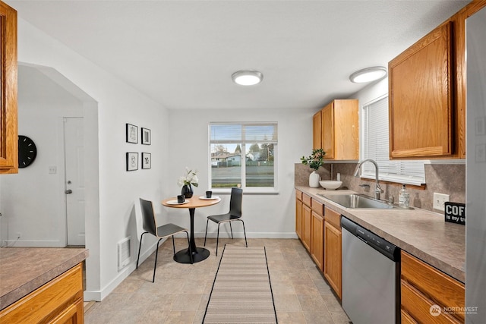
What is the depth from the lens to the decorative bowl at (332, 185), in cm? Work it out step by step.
Edges: (319, 184), (342, 184)
Actual size across the line of sight ~ 33.9 cm
Apparent size = 342 - 319 = 23 px
Focal length ~ 230 px
Distance from the camera = focal length * actual size / apparent size = 230 * 33.9 / 23 = 339.0 cm
